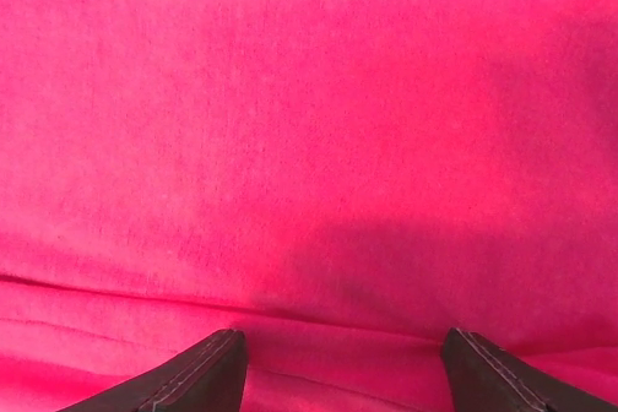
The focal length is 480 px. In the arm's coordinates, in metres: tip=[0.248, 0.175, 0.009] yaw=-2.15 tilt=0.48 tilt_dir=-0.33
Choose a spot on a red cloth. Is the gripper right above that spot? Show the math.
Red cloth: at (342, 172)
Where the gripper would land: (337, 334)
Offset right in the image ≈ 0.001 m
Offset up in the image ≈ 0.048 m
Image right, in the arm's axes = (cos(yaw), sin(yaw)) = (cos(-2.15), sin(-2.15)) = (-0.547, -0.837)
Image up, in the arm's axes = (-sin(yaw), cos(yaw)) = (0.837, -0.547)
Move = offset right × image right + offset up × image up = 0.001 × (-0.547, -0.837) + 0.048 × (0.837, -0.547) = (0.040, -0.027) m
Goal = tip + move = (0.248, 0.175) + (0.040, -0.027) = (0.288, 0.148) m
Distance to move = √(0.040² + (-0.027)²) = 0.048 m
Lined up (within 0.02 m)? 0.048 ≥ 0.02, so no
